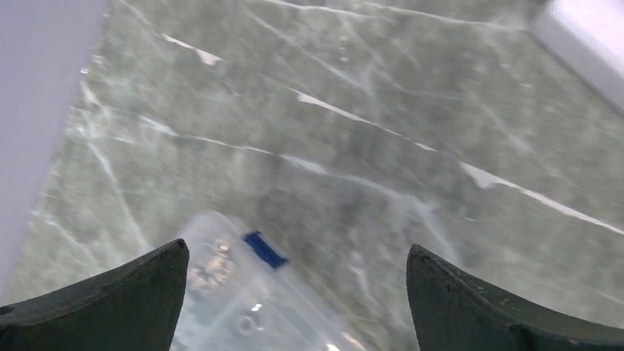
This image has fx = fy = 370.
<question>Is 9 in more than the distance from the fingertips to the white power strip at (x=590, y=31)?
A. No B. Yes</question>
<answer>B.</answer>
